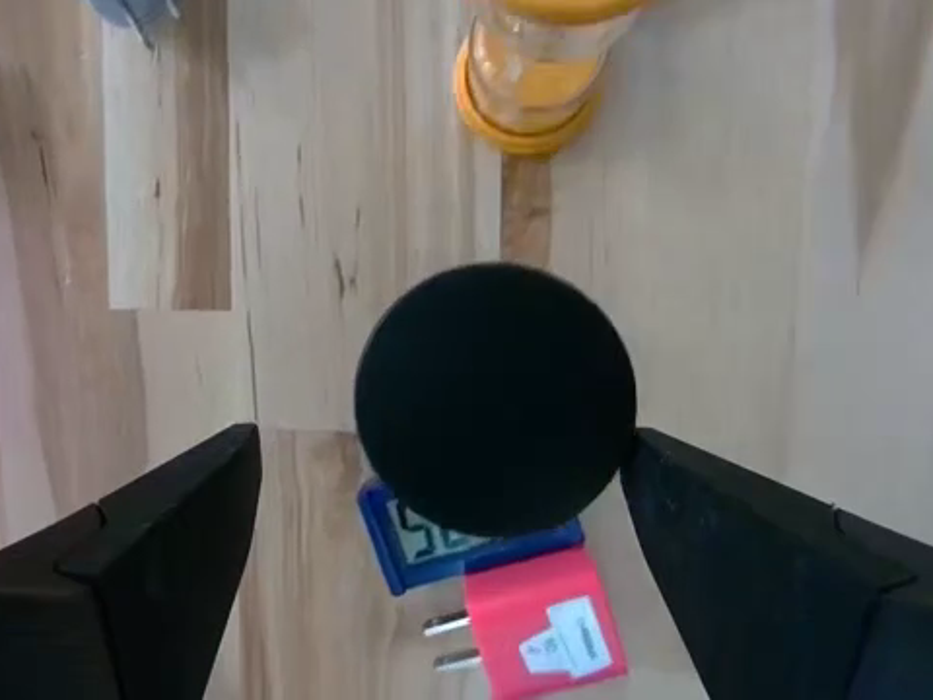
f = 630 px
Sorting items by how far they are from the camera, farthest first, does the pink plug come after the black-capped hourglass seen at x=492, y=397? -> no
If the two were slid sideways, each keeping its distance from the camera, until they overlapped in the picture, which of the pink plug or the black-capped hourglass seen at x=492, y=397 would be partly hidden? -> the pink plug
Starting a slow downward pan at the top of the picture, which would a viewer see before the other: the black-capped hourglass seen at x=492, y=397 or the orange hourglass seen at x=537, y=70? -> the orange hourglass
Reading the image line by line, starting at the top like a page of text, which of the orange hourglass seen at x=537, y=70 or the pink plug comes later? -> the pink plug
